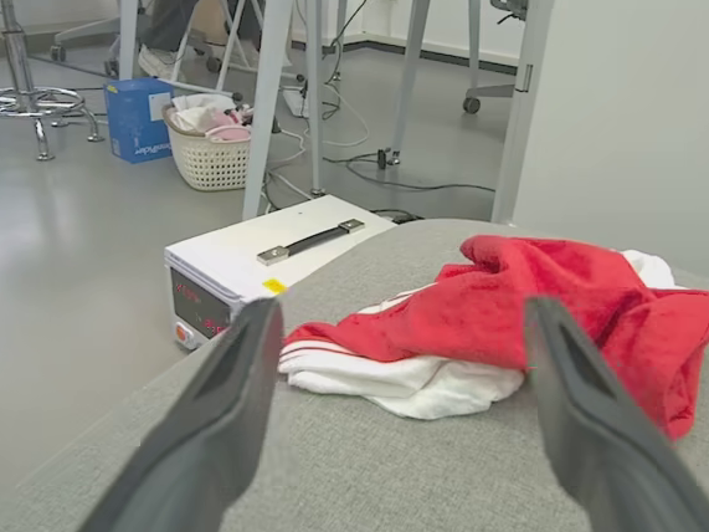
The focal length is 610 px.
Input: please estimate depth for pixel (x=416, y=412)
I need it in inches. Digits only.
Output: 12.5
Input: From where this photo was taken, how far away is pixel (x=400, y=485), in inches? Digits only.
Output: 11.1
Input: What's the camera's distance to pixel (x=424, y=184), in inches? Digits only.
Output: 65.8
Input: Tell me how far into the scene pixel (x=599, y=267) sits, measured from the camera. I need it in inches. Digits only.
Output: 12.2
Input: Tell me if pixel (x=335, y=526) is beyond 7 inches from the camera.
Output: yes
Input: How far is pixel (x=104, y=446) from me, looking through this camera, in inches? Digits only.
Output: 12.7
